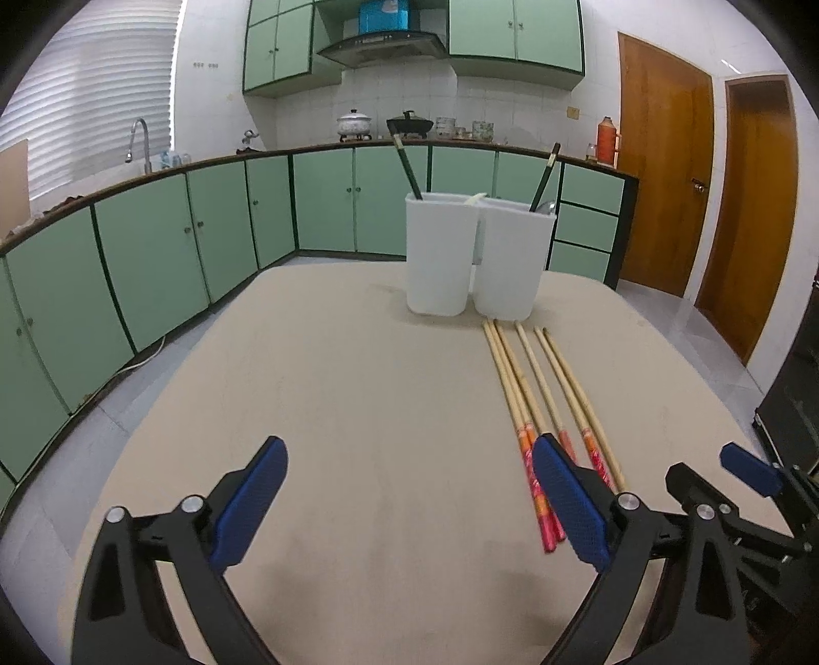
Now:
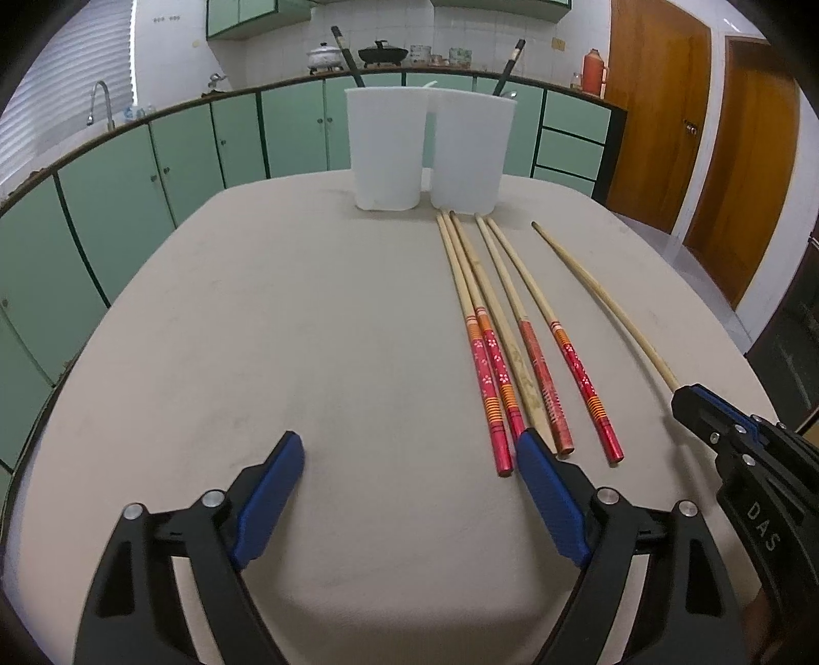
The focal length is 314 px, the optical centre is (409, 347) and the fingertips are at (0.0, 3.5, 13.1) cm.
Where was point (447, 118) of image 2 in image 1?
[494, 234]
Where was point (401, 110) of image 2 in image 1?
[453, 224]
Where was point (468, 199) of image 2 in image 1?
[509, 307]
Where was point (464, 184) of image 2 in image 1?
[506, 294]
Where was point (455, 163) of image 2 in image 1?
[500, 274]
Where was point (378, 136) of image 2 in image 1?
[433, 246]
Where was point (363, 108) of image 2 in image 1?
[419, 219]
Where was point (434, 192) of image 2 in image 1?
[478, 296]
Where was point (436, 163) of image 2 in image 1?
[482, 269]
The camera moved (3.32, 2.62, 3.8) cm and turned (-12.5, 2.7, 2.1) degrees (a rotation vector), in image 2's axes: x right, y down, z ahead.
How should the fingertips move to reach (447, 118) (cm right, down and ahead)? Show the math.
In image 1: (494, 234)
Lens distortion: noticeable, but triangulation still works here
Corrected for the turn = (494, 234) rotated by (12.5, -2.7, -2.1) degrees = (481, 147)
Parallax in x = 481 - 447 = 34 px
Pixels from centre = 481 - 409 = 72 px
Depth = (focal length × move right - pixels from centre × move ahead) / parallax = (314 × 3.32 - 72 × 3.8) / 34 = (1042.48 - 273.6) / 34 = 768.88 / 34 = 22.6 cm
Right of the camera ≈ 3.4 cm
Down from the camera ≈ -20.6 cm
From the fingertips = (right, down, depth) - fingertips = (3.4, -20.6, 22.6) - (0.0, 3.5, 13.1) = (3.4, -24.1, 9.5) cm
Between the fingers? no
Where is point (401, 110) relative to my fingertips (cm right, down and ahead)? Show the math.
In image 1: (453, 224)
Lens distortion: too large to triangulate
Depth ≈ 21.1 cm
Right of the camera ≈ -0.6 cm
Down from the camera ≈ -20.2 cm
From the fingertips = (right, down, depth) - fingertips = (-0.6, -20.2, 21.1) - (0.0, 3.5, 13.1) = (-0.6, -23.7, 8.0) cm
Between the fingers? no
